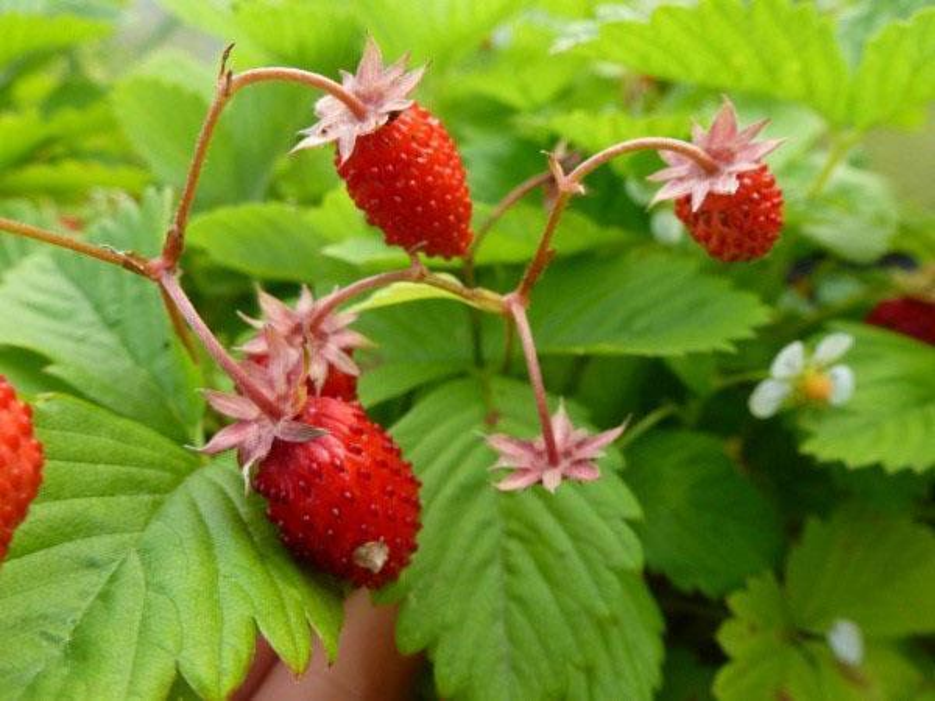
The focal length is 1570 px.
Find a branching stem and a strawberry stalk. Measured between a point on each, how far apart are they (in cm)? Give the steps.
Branching stem: at (533, 373), depth ~ 14.6 cm
Strawberry stalk: at (212, 120), depth ~ 13.9 cm
Gap in the image plane ~ 3.6 cm
Depth gap = 14.6 - 13.9 = 0.7 cm
Straight-line distance = sqrt(gap in the image plane**2 + depth gap**2) = sqrt(3.6**2 + 0.7**2) = 3.7 cm
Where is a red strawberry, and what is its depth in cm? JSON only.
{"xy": [398, 159], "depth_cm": 14.6}
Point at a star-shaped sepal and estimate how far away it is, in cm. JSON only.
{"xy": [259, 418], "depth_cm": 14.0}
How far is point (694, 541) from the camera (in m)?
0.200
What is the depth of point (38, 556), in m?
0.137
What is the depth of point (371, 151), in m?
0.146
